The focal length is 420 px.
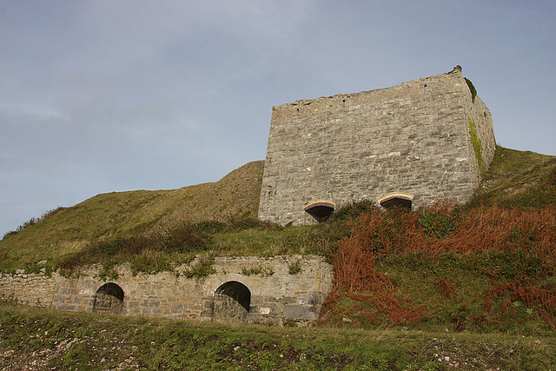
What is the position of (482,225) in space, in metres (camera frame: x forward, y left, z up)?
(13.26, -6.47, -1.26)

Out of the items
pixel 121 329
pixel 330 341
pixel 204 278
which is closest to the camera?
pixel 330 341

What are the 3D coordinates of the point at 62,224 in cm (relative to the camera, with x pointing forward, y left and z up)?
(3023, 1557, -282)

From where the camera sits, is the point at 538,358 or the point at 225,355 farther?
the point at 225,355

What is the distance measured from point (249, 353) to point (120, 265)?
292 inches

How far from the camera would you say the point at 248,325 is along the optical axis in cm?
1075

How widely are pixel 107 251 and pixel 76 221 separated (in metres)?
16.4

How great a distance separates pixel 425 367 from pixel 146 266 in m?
9.53

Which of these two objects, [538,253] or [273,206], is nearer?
[538,253]

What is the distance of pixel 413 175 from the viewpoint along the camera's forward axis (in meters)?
18.6

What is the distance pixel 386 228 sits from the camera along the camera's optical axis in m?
14.1

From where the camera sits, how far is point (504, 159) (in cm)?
2267

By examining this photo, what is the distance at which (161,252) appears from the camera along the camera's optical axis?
14.8m

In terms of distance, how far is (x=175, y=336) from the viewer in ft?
31.4

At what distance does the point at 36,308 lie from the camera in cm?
1343

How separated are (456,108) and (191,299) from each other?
14.1 metres

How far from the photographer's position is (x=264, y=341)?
8.90m

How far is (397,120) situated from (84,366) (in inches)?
642

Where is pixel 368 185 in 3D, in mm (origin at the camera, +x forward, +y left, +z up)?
(19453, -4213, 0)

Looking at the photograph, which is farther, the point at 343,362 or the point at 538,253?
the point at 538,253

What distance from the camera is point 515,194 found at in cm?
1642

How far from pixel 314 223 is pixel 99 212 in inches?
760

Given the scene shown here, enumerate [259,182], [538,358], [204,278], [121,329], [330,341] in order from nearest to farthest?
[538,358]
[330,341]
[121,329]
[204,278]
[259,182]
